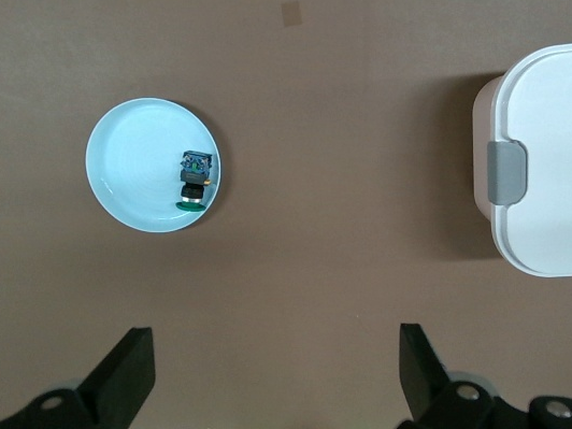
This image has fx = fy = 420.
Input: Is 68 cm more than the distance from the fingertips to the lid at (568, 109)? Write 1 for yes and 0 for no.
Output: 1
